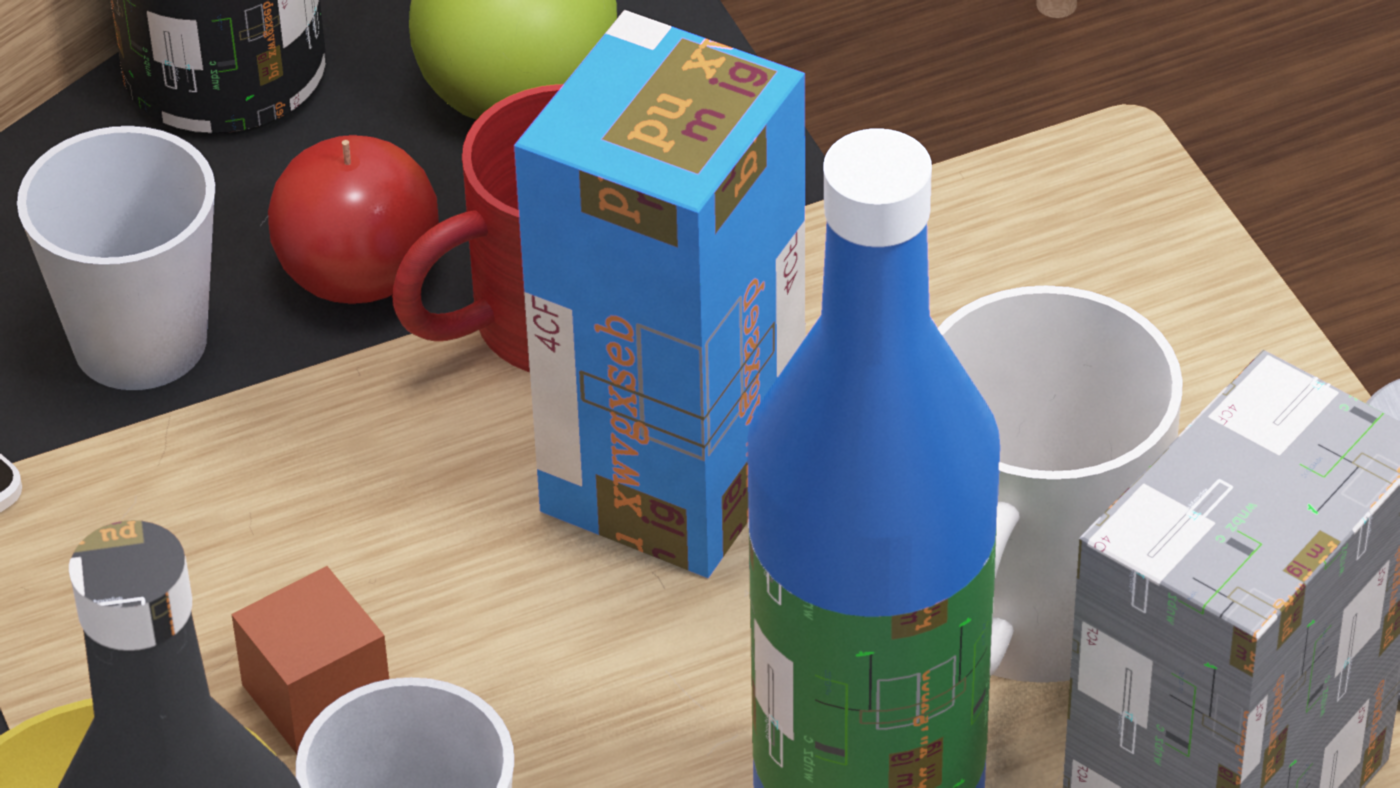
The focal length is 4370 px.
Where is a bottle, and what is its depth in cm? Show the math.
Position in the image: (872, 512)
Edges: (748, 458), (999, 458)
Size in the image = 999 − 748 = 251 px
Physical size ≈ 7.5 cm
Depth = focal length × physical size ÷ size in the image = 4370 × 7.5 ÷ 251 = 130.6 cm
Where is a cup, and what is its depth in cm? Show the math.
Position in the image: (122, 216)
Edges: (90, 131), (186, 372)
Size in the image = √((186 − 90)² + (372 − 131)²) = 259 px
Physical size ≈ 9.4 cm
Depth = focal length × physical size ÷ size in the image = 4370 × 9.4 ÷ 259 = 158.6 cm
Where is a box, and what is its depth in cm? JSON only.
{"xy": [660, 283], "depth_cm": 142.5}
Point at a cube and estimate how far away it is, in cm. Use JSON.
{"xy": [306, 651], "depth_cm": 145.5}
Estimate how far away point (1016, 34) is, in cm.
302.0
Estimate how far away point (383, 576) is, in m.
1.53
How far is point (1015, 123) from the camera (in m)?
2.96
